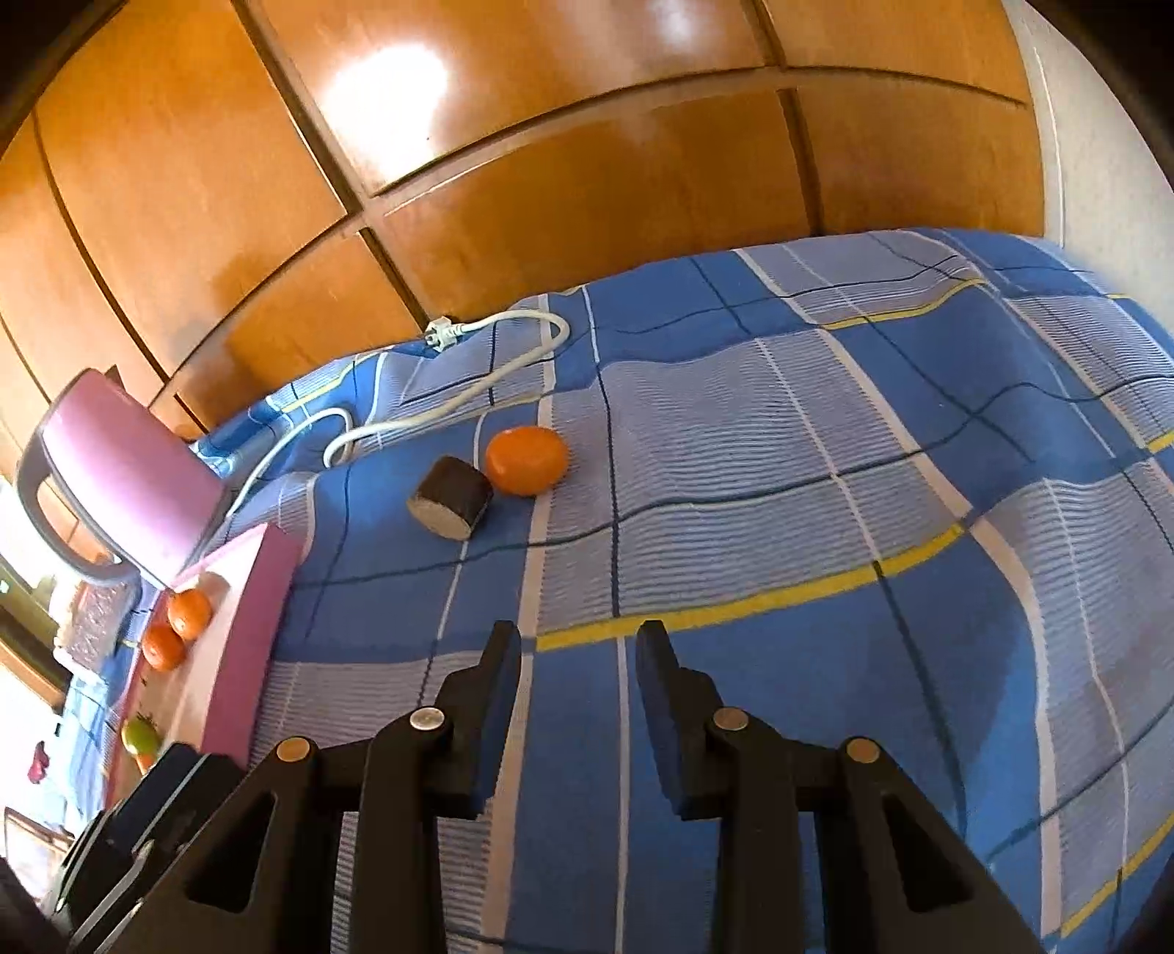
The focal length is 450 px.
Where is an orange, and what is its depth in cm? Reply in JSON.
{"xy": [527, 461], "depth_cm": 20.4}
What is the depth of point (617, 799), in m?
0.11
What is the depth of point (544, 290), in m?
0.38
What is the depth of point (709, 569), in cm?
15.6
